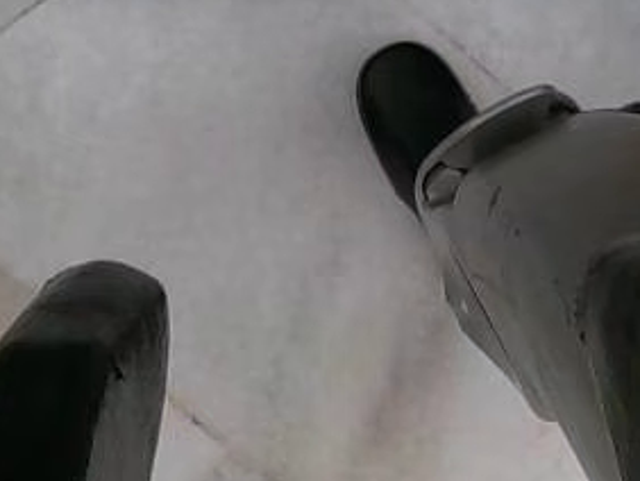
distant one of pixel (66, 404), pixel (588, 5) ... Pixel (588, 5).
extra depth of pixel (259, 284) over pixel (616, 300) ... 555 mm.
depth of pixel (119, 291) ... 89 mm.
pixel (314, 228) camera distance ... 643 mm.
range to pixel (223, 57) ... 621 mm.
